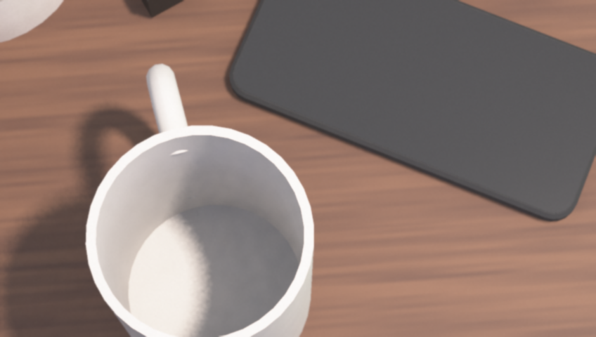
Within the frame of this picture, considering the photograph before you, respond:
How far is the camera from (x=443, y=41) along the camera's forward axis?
2.051ft

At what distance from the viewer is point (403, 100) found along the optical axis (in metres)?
0.619

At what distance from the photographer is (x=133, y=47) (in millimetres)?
633

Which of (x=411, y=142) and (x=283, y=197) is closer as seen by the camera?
(x=283, y=197)

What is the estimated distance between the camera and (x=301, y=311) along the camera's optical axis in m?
0.554

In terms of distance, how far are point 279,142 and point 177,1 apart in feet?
0.234

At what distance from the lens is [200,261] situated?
0.607 meters

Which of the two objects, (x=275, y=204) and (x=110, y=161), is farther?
(x=110, y=161)

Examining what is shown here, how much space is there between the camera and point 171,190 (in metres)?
0.575

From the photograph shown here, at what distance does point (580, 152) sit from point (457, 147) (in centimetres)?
4.8

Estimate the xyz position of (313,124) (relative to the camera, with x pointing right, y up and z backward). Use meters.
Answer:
(0.006, 0.017, -0.618)

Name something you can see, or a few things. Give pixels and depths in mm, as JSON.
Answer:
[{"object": "mug", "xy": [201, 232], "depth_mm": 610}]

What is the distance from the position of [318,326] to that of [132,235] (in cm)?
8.2

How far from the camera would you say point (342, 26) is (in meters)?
0.626

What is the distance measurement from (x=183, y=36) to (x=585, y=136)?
0.165m

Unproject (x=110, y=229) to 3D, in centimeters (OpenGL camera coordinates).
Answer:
(-6.4, -2.1, -53.7)

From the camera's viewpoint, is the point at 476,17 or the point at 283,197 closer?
the point at 283,197

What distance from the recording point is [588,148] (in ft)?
2.015
